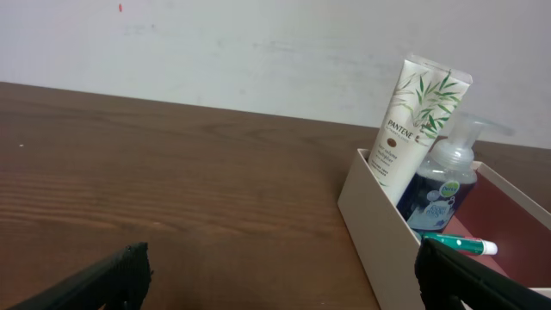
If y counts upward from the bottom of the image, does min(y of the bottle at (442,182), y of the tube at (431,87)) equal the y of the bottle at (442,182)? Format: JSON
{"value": "yes"}
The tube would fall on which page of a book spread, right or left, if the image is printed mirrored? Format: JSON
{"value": "left"}
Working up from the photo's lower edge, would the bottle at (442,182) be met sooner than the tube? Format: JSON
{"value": "yes"}
